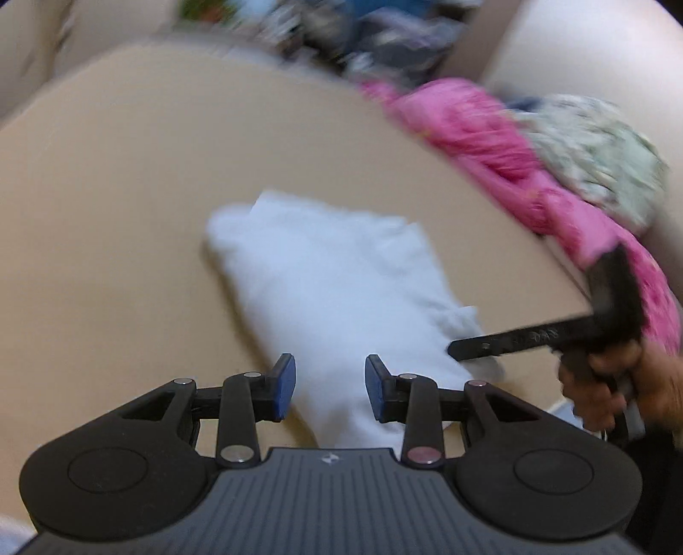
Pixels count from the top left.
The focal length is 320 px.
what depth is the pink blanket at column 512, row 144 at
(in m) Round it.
It's 0.94 meters away.
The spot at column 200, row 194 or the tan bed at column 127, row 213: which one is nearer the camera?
I'd say the tan bed at column 127, row 213.
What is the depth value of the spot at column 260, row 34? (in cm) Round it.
Maybe 144 centimeters.
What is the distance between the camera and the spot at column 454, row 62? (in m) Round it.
Estimated at 1.70 meters.
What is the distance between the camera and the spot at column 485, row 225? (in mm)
Roughly 678 millimeters.
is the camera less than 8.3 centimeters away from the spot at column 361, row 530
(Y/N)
Y.
